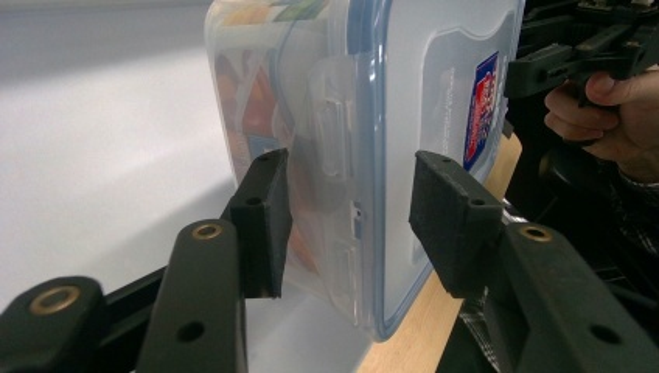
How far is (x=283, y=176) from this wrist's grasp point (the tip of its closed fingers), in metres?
0.019

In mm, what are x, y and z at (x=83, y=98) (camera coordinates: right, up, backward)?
(-122, 44, -165)

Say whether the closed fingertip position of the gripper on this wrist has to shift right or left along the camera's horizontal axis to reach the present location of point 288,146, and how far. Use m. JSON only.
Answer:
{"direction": "left", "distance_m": 0.020}

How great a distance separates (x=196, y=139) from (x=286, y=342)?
11.8cm

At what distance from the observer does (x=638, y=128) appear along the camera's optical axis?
24.3 cm

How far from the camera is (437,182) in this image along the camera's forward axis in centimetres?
9.4

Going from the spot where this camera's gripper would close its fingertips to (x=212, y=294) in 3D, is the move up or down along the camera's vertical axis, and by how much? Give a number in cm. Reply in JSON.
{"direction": "down", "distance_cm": 2.3}

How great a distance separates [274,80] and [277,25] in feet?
0.056

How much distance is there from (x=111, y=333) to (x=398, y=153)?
9.2cm

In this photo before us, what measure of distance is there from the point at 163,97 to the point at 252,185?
0.136 metres

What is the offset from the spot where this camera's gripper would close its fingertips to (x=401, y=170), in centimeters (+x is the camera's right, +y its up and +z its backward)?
(2.1, 0.1, -1.3)

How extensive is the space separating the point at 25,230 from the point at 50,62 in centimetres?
8.9

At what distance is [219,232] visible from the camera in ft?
0.244

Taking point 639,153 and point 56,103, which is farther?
point 639,153

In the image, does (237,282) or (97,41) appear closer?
(237,282)

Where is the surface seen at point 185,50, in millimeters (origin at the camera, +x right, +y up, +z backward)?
(-93, 88, -216)

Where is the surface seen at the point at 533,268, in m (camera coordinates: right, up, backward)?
(0.038, -0.015, -0.063)

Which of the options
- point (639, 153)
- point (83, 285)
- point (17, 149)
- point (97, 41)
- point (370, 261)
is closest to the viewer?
point (83, 285)

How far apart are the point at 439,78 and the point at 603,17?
17.6 centimetres

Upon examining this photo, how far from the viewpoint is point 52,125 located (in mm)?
152

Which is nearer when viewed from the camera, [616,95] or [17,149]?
[17,149]

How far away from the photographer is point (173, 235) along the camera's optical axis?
0.156 metres

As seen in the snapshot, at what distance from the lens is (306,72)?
4.05 inches

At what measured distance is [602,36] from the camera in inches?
8.03

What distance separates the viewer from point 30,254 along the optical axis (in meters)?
0.125

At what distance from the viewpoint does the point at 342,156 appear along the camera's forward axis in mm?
105

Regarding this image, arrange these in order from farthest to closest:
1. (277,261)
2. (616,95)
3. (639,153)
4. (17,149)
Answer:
(639,153), (616,95), (17,149), (277,261)
